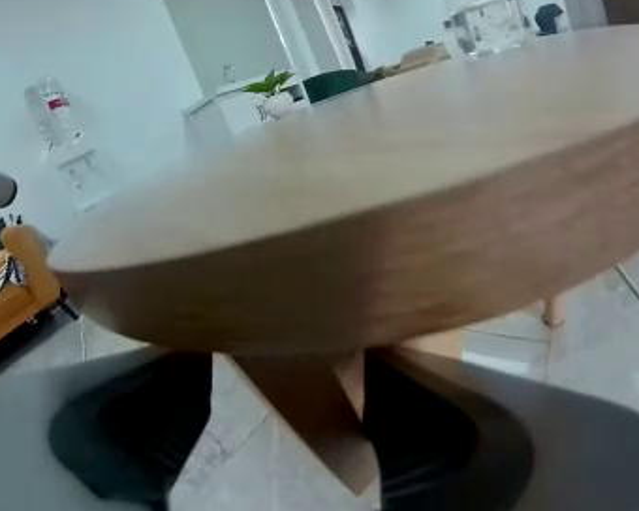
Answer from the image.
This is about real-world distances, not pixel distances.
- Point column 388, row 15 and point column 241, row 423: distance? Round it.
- 636 cm
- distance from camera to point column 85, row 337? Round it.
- 95 cm
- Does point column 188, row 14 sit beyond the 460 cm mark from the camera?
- No
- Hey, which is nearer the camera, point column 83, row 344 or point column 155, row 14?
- Point column 83, row 344
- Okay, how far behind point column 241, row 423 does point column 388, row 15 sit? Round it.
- 376 cm
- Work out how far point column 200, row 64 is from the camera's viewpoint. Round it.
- 205 cm
